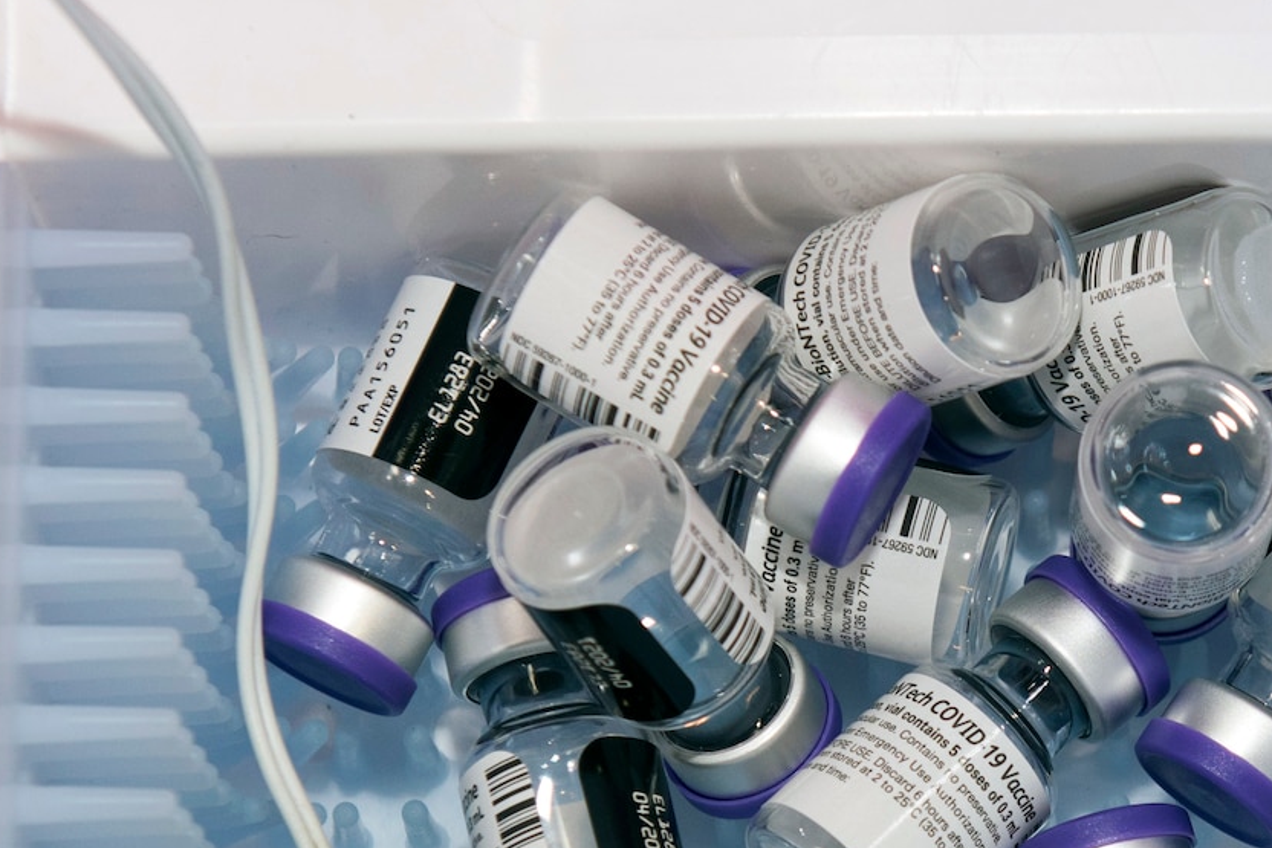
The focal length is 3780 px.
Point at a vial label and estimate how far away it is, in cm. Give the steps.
Location: (922, 796)
Endpoints: (794, 772), (1041, 824)
Size in the image = √((1041 - 794)² + (824 - 772)²) = 252 px
True size ≈ 2.1 cm
Depth = focal length × true size / size in the image = 3780 × 2.1 / 252 = 31.5 cm
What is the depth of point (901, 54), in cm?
30.9
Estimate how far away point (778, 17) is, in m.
0.31
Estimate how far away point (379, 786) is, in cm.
33.9
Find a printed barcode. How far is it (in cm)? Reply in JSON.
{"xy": [515, 842], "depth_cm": 31.7}
